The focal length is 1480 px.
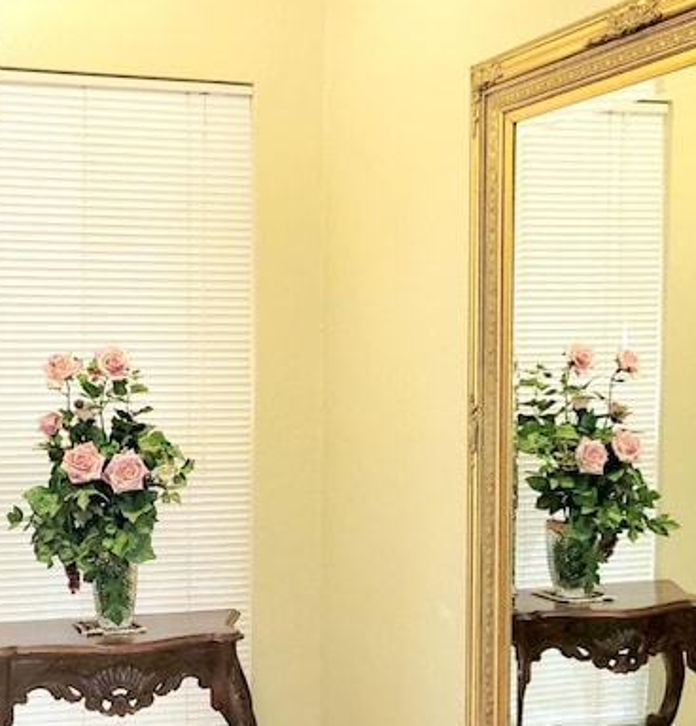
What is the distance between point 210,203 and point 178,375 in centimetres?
47

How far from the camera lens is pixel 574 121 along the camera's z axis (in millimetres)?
2737

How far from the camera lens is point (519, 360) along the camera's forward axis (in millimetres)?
2908

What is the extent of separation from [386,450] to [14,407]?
985 millimetres

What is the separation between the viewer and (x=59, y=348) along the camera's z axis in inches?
153

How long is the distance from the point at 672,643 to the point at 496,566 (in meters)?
0.62

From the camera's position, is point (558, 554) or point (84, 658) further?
point (84, 658)

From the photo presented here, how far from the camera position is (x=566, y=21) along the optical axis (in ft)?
9.21

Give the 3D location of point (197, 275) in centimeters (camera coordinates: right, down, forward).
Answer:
(-40, -23, 399)

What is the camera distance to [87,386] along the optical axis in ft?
11.4

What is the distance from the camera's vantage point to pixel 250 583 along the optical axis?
4001 millimetres

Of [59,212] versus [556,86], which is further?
[59,212]

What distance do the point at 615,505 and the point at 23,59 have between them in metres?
2.04

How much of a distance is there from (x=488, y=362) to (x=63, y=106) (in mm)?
1498

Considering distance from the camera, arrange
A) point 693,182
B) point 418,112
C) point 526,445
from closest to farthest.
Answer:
point 693,182, point 526,445, point 418,112

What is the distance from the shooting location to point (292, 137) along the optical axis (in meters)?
4.02

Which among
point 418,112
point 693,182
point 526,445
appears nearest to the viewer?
point 693,182

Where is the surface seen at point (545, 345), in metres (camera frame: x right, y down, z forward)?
(0.38, -0.03, 2.82)

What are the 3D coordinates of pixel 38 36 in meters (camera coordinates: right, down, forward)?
(-0.78, -0.82, 3.82)

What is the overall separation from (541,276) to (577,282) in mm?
130

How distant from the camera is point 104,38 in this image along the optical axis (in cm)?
388

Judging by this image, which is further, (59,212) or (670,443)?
(59,212)

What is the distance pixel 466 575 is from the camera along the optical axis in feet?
10.3
